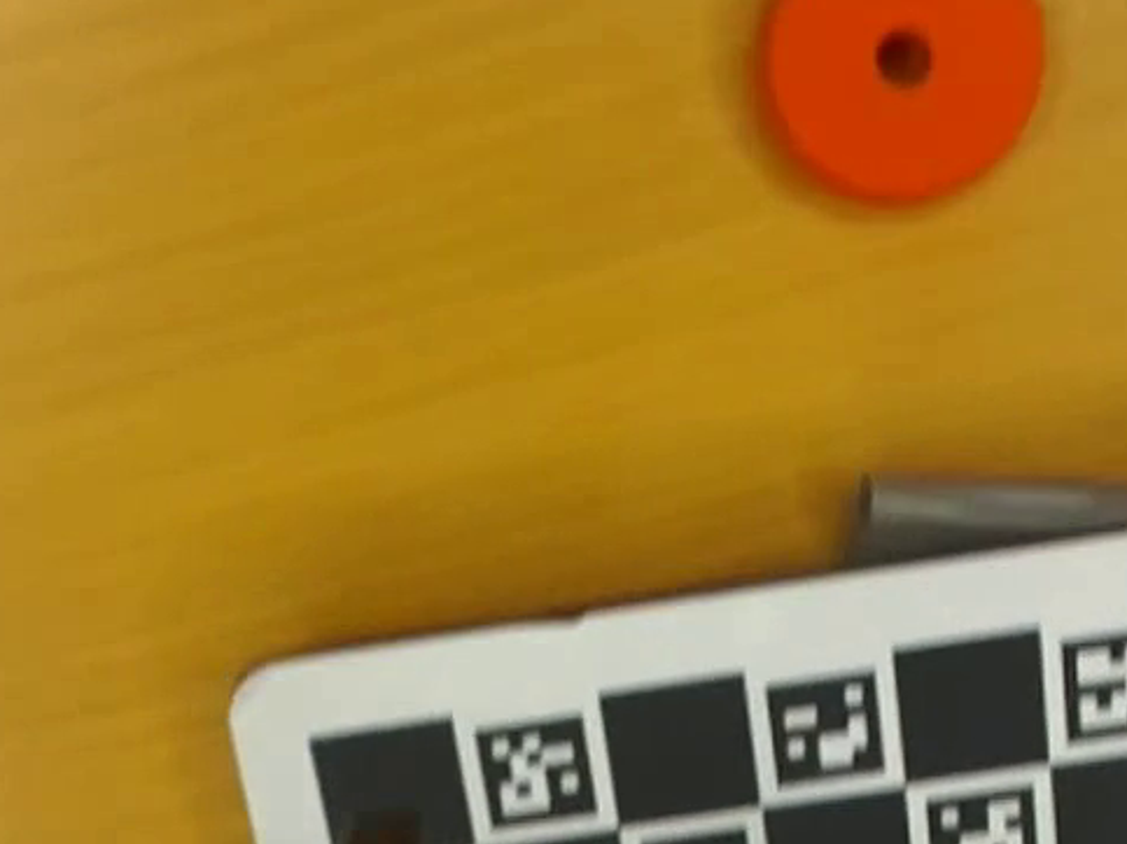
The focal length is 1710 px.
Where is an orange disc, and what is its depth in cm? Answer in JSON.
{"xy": [901, 26], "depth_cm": 22.1}
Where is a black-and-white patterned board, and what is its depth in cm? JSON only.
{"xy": [892, 826], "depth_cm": 23.8}
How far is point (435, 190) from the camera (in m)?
0.234
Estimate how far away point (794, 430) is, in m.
0.243
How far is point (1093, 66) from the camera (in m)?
0.231
